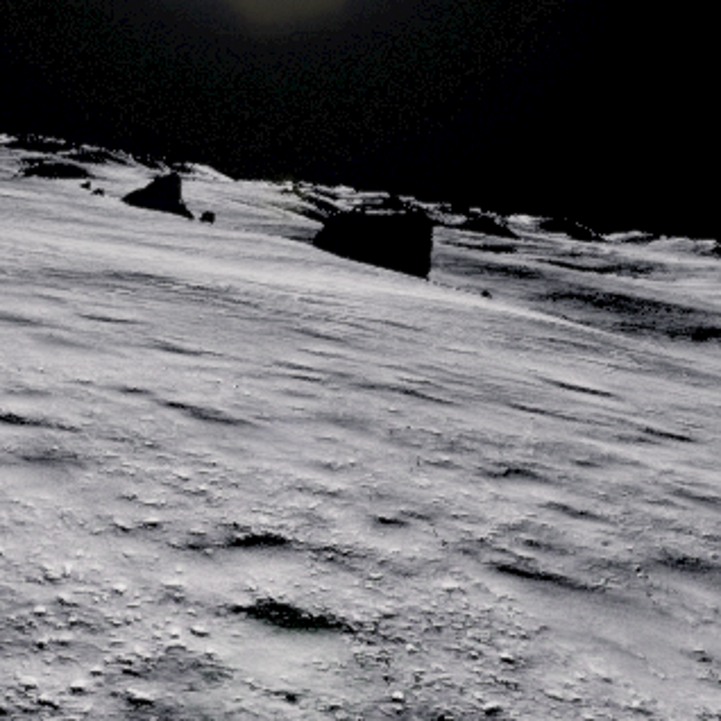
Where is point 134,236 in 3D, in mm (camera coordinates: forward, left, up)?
(47754, 15561, 8492)

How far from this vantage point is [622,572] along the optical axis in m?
6.60

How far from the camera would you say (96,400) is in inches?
332

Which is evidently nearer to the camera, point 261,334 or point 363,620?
point 363,620

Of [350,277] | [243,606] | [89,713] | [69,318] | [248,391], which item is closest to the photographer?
[89,713]

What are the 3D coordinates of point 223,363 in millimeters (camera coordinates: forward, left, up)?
(11462, 2237, -35)

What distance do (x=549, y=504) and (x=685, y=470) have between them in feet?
11.9

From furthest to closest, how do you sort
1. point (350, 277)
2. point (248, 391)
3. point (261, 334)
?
point (350, 277)
point (261, 334)
point (248, 391)

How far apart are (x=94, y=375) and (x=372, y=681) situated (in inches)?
257

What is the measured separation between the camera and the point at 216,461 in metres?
7.26

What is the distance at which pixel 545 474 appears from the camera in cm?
900

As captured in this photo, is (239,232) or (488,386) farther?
(239,232)

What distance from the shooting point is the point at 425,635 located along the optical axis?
489cm

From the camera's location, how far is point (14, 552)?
4782 millimetres

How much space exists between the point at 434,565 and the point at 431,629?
0.98 meters

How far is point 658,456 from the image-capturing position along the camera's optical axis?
11.2 m

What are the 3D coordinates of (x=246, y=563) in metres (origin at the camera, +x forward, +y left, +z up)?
(5.32, 0.86, -1.46)

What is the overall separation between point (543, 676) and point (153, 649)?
2377mm

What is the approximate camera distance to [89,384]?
354 inches

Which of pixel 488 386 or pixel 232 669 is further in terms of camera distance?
pixel 488 386

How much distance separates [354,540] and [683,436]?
8.86 metres

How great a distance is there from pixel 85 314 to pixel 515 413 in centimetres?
833

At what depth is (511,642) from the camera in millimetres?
5049
